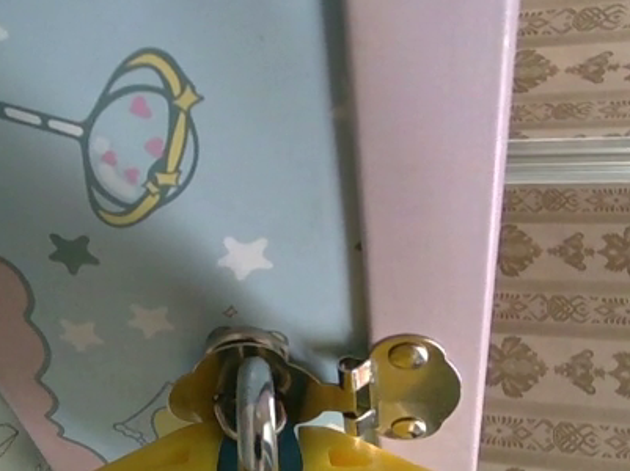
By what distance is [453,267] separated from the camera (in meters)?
0.08

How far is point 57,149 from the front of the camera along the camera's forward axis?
71mm

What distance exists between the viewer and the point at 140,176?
0.07 meters

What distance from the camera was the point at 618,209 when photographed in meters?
0.76

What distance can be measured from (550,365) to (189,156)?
2.279 ft

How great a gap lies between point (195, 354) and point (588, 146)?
76.8 cm

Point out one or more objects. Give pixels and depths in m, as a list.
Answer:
- hasp (407, 383): 0.090 m
- padlock (260, 441): 0.077 m

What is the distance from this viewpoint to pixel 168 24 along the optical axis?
6.2 cm

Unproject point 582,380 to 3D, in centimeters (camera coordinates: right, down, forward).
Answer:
(28.2, 15.5, 68.1)

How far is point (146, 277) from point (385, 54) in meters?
0.04

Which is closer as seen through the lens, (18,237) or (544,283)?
(18,237)

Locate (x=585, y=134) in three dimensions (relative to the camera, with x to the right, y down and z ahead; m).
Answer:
(0.319, -0.121, 0.763)

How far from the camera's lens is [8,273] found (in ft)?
0.28

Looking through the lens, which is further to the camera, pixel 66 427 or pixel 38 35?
pixel 66 427

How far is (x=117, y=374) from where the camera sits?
0.325 ft

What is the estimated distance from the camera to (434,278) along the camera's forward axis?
8.0 cm

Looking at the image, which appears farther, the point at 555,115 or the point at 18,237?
the point at 555,115
